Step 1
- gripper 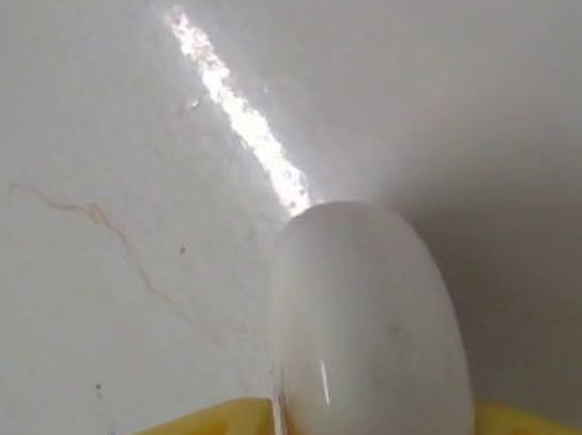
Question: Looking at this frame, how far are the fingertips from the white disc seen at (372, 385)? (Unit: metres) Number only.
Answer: 0.022

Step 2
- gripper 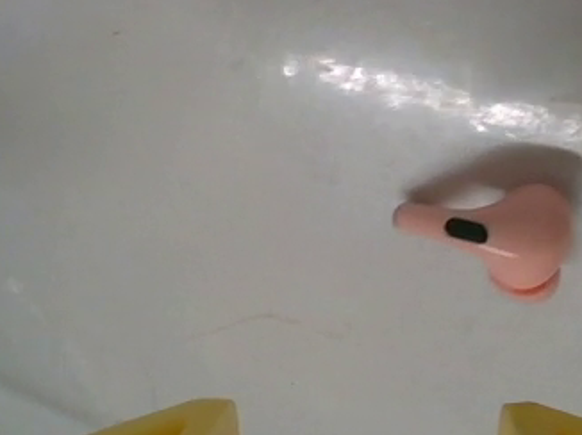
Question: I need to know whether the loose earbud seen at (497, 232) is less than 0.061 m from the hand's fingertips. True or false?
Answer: true

